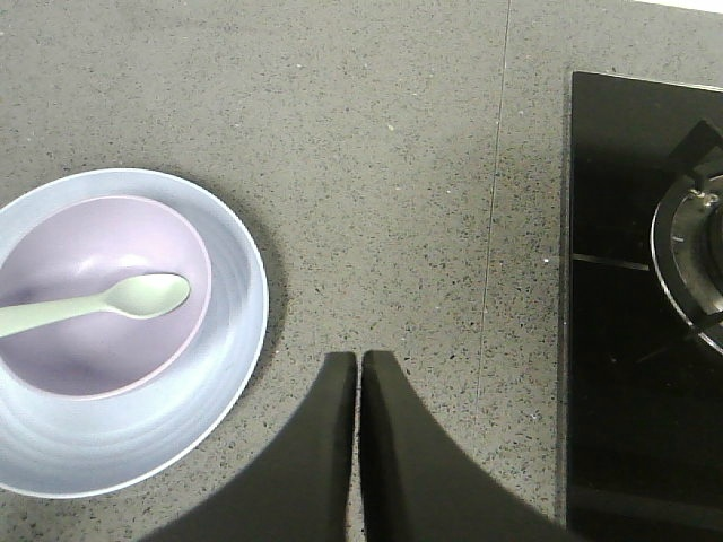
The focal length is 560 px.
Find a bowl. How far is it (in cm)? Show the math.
Pixel: (98, 242)
Edge pixels: (105, 197), (105, 395)
Apparent size = 395 - 197 = 198 px
Real size ≈ 13.1 cm
Distance = focal length * real size / apparent size = 560 * 13.1 / 198 = 37.1 cm
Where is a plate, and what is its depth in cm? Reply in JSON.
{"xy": [66, 448], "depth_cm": 34.4}
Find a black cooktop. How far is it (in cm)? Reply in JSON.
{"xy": [644, 412], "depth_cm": 37.2}
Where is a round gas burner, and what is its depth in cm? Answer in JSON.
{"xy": [686, 234], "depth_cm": 42.5}
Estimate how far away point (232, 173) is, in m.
0.451
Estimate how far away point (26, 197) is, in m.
0.403
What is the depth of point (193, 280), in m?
0.385
